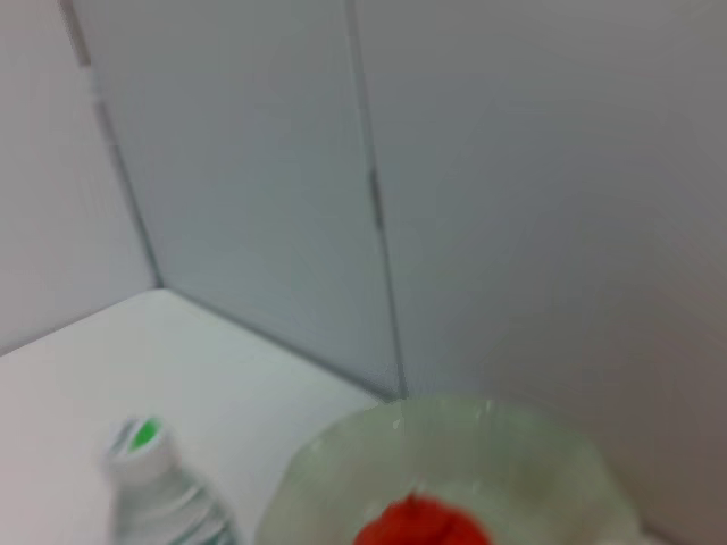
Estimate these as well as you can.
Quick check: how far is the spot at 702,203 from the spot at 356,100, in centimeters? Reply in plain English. Estimated: 23.1cm.
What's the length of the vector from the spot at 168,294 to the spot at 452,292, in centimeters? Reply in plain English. They're about 46.1cm apart.
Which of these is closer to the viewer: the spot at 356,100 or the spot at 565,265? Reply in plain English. The spot at 565,265, by the look of it.
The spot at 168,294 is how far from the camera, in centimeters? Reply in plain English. Looks like 83.0cm.
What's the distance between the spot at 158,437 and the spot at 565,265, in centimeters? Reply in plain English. They're about 24.0cm apart.
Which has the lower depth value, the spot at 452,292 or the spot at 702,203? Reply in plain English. It's the spot at 702,203.
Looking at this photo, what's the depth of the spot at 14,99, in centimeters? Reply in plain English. About 68.8cm.
